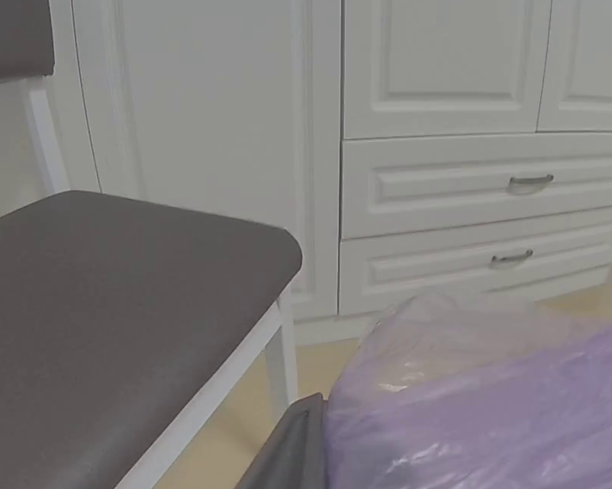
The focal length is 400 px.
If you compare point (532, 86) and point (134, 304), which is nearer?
point (134, 304)

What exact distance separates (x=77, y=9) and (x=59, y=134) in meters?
0.192

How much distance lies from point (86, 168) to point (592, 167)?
3.267 ft

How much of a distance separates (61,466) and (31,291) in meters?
0.174

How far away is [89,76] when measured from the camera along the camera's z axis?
513 mm

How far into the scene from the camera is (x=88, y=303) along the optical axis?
0.899 ft

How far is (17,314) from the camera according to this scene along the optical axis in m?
0.258

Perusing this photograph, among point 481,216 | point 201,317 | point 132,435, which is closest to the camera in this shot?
point 132,435

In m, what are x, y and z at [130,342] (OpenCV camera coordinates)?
(-0.111, 0.064, 0.240)

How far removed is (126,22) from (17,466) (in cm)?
54.8

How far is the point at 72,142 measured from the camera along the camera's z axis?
556 millimetres

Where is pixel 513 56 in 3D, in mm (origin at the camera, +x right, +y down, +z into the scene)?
(369, -329, 597)

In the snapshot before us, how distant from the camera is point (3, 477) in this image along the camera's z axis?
0.490 feet

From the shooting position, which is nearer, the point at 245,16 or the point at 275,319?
the point at 275,319

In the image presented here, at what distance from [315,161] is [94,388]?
50.3cm

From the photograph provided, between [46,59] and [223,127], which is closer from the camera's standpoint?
[46,59]

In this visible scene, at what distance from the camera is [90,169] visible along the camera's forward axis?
0.582m

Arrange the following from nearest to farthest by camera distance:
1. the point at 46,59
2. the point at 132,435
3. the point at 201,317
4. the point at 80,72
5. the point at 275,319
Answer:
the point at 132,435
the point at 201,317
the point at 275,319
the point at 46,59
the point at 80,72

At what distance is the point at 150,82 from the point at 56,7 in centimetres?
18.2

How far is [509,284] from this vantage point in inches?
33.98

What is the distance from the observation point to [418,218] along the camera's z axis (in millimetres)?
723

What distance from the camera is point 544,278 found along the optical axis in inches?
34.56

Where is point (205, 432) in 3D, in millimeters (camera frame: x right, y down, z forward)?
(-177, 332, 663)
